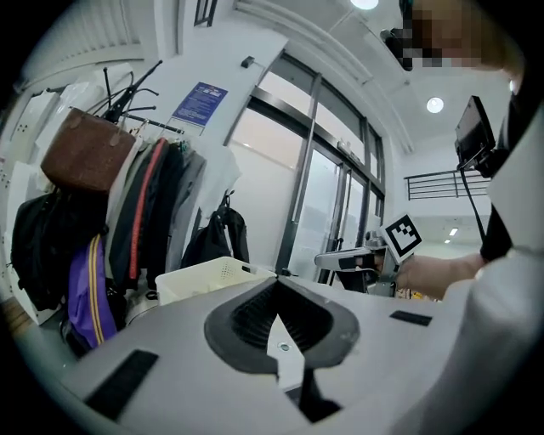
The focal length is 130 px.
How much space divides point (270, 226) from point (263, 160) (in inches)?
29.36

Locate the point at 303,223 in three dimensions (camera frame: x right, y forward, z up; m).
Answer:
(0.382, 1.564, -0.119)

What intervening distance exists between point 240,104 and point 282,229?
4.418 feet

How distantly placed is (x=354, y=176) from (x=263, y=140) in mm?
1753

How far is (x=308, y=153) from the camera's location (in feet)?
4.938

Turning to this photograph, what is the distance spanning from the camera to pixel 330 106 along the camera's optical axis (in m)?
1.985

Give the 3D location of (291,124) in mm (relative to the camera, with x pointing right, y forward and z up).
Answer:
(244, 1524, 1214)

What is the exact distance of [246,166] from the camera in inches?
50.93

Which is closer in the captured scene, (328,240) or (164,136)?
(164,136)

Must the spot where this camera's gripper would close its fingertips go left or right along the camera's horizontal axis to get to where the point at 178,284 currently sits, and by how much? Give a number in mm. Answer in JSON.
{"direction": "left", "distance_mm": 278}

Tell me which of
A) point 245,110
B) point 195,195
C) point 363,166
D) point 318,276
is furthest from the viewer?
point 363,166

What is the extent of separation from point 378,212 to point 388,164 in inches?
55.76

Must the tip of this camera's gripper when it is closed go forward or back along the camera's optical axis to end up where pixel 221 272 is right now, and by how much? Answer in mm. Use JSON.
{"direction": "forward", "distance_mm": 402}

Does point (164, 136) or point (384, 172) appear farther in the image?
point (384, 172)

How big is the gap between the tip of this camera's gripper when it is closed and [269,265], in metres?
1.380

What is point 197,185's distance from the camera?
1.856ft

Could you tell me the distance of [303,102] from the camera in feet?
5.426

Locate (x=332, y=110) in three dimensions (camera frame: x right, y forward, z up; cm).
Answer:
(118.1, 200.5, 205.0)

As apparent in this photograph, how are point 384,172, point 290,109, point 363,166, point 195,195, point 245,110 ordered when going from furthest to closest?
1. point 384,172
2. point 363,166
3. point 290,109
4. point 245,110
5. point 195,195

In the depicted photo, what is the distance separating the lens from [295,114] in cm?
145.2

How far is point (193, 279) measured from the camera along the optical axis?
1.165 feet

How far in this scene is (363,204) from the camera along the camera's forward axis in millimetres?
2220

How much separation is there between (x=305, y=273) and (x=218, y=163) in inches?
63.06

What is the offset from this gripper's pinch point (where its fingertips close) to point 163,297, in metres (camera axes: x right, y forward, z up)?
(-0.247, 0.091, -0.130)

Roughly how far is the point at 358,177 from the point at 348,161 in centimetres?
41.5

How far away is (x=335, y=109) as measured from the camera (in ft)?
6.747

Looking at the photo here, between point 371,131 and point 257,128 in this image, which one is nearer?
point 257,128
